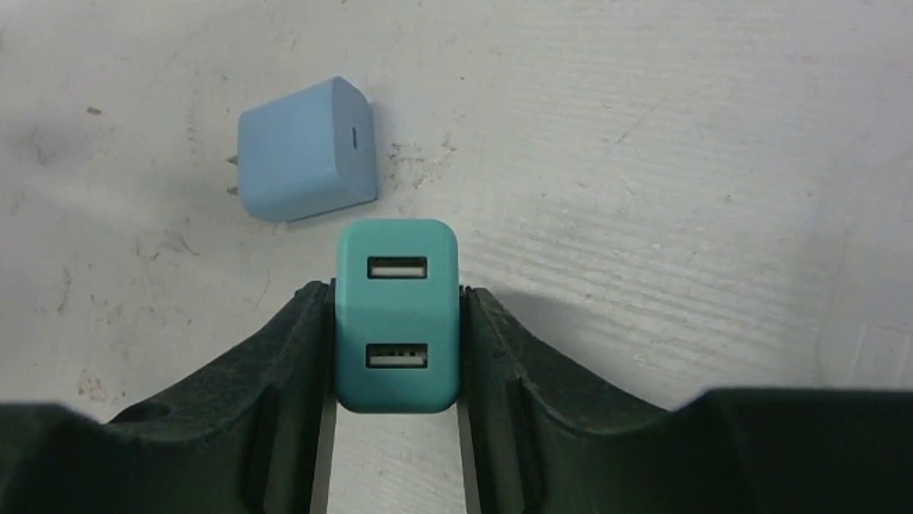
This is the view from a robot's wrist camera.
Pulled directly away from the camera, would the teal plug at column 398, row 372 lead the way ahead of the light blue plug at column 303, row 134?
No

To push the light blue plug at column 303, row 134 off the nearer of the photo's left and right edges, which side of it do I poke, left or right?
Right

